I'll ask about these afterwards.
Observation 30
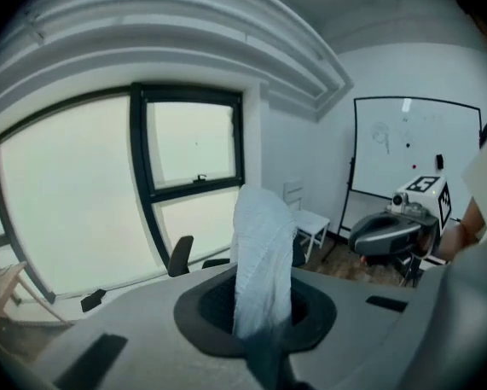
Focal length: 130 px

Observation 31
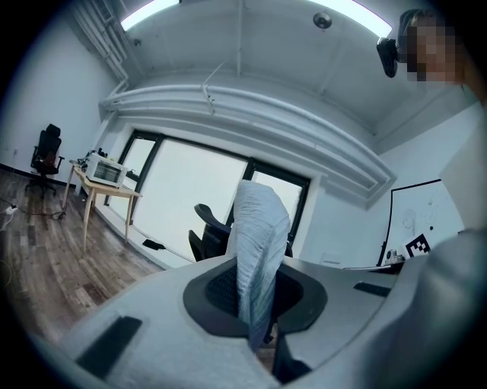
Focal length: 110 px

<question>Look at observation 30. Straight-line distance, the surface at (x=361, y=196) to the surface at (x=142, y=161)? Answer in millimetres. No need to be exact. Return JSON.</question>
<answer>{"result_mm": 2087}</answer>
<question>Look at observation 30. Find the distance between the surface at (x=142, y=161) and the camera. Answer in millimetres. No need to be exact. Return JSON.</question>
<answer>{"result_mm": 771}</answer>
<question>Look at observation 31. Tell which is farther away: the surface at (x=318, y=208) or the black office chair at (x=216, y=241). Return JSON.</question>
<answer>{"result": "surface at (x=318, y=208)"}</answer>
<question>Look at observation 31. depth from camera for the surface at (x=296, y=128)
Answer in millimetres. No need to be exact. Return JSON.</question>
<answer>{"result_mm": 1030}</answer>
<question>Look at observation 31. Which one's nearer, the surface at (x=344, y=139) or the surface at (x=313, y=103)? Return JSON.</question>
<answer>{"result": "surface at (x=344, y=139)"}</answer>
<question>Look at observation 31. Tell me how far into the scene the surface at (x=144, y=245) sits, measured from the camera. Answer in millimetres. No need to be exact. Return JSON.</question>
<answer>{"result_mm": 1189}</answer>
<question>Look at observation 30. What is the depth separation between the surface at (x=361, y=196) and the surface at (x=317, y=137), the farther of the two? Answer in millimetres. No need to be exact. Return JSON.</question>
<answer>{"result_mm": 335}</answer>
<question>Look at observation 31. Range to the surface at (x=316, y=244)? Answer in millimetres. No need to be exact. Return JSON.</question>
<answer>{"result_mm": 1196}</answer>
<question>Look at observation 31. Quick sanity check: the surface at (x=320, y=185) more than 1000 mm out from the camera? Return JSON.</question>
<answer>{"result": true}</answer>
